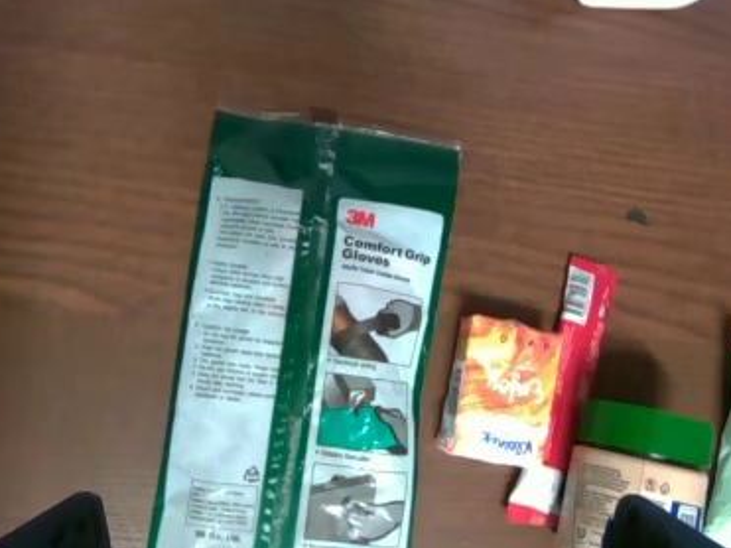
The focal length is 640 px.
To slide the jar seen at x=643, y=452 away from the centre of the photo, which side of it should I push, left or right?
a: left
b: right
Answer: a
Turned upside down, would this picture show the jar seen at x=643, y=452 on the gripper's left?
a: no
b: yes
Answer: b
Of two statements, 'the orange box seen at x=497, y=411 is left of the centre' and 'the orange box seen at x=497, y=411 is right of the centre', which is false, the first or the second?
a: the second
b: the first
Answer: b
